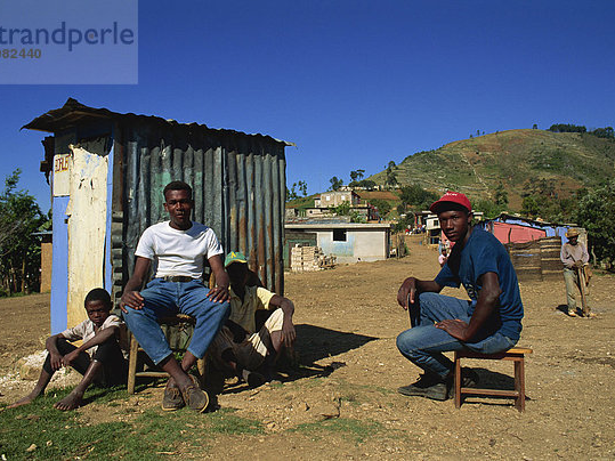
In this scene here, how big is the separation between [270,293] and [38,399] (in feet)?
7.53

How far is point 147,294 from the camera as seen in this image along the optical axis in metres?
4.11

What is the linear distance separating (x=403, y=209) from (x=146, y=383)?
65.9m

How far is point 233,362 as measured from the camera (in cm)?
464

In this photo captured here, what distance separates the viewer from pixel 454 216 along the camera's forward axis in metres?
3.82

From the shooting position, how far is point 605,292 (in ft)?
41.9

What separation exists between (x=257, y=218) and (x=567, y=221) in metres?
24.1

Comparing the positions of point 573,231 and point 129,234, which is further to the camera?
point 573,231

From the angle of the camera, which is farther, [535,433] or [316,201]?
[316,201]

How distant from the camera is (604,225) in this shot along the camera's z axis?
20.2m

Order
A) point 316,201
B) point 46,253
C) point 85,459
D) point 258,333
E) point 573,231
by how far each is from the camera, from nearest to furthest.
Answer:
point 85,459, point 258,333, point 573,231, point 46,253, point 316,201

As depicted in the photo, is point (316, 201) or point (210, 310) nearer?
point (210, 310)

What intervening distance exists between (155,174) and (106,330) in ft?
5.98

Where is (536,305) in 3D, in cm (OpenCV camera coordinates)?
(534, 174, 1099)

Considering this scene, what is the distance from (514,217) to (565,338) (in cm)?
1708

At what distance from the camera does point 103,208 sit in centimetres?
518

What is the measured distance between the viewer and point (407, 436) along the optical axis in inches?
132

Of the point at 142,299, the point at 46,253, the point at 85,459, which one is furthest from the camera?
the point at 46,253

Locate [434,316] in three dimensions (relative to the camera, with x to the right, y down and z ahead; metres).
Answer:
(1.12, 0.76, 4.17)

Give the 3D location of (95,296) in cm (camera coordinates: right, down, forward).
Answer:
(-199, 61, 442)

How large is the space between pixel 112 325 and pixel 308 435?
209 cm

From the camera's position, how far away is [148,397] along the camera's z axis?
425 centimetres

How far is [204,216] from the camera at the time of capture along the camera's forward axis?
5603 mm
